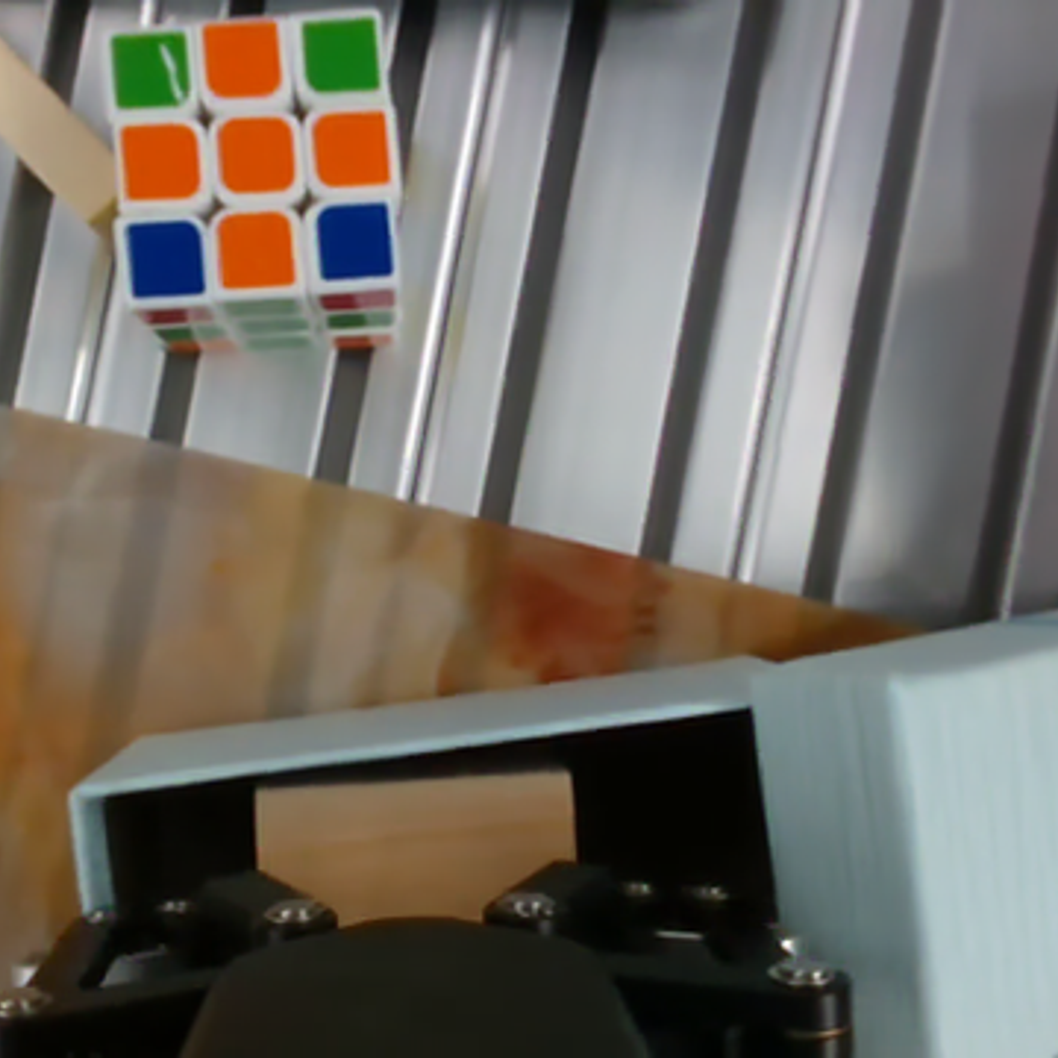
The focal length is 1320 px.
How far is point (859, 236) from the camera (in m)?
0.32
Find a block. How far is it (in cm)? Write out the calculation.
Location: (404, 847)
Edges: (260, 859), (574, 840)
Size in pixels = sqrt((574 - 260)^2 + (859 - 840)^2) = 315 px
True size: about 5.9 cm
Distance from the camera = focal length * true size / size in pixels = 1320 * 5.9 / 315 = 24.7 cm
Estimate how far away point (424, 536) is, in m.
0.31
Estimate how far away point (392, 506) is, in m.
0.31
